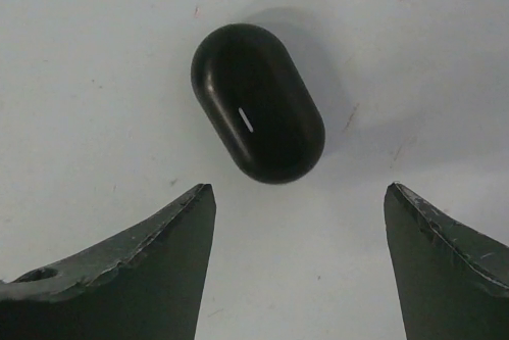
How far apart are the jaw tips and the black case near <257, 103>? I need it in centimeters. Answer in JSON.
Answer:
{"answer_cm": 3.9}
